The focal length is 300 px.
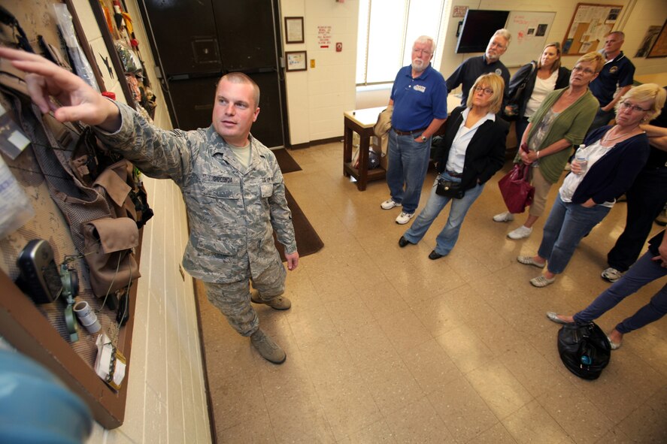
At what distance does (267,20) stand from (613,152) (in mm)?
3807

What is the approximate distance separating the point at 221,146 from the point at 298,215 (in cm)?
202

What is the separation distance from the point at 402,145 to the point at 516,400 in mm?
2083

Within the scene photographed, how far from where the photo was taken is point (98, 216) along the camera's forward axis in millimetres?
719

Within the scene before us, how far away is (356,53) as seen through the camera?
432 cm

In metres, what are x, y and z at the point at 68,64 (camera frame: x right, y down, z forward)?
(-0.81, -0.49, 0.91)

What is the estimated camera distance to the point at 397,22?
482 centimetres

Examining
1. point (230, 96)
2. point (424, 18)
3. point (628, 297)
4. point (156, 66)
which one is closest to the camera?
point (230, 96)

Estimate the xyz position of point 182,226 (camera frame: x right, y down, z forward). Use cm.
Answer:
(-125, 4, 245)

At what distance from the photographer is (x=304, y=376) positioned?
1817 millimetres

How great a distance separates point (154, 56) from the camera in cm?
352

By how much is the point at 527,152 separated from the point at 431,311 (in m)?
1.57

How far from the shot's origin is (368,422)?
162 cm

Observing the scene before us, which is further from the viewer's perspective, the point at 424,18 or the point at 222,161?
the point at 424,18

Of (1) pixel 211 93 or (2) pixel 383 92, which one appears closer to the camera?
(1) pixel 211 93

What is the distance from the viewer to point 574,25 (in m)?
5.50

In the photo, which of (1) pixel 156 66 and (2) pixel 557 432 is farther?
(1) pixel 156 66

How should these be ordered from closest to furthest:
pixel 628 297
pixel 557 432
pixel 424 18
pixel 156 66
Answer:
pixel 557 432
pixel 628 297
pixel 156 66
pixel 424 18

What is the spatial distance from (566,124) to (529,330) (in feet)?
4.94

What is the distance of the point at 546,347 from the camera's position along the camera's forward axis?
197cm

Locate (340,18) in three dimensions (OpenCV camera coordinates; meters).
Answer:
(0.09, -2.72, 3.96)

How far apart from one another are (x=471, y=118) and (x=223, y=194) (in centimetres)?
175

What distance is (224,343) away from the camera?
1963 millimetres
